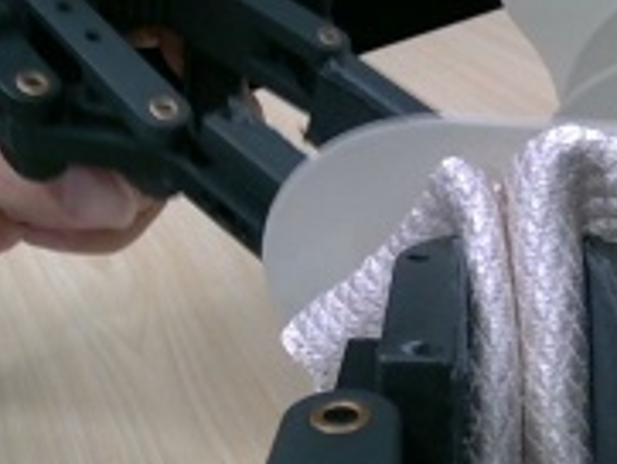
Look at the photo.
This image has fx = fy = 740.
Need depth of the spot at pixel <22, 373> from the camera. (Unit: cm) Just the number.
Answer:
34.8
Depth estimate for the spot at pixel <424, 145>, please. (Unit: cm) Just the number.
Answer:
10.2
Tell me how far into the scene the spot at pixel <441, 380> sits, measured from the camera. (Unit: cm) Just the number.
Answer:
6.9
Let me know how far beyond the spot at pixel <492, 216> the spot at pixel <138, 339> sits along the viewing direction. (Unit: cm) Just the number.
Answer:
26.4
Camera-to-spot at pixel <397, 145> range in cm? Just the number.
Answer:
10.4
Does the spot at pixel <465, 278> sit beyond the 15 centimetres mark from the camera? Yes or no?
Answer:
No.
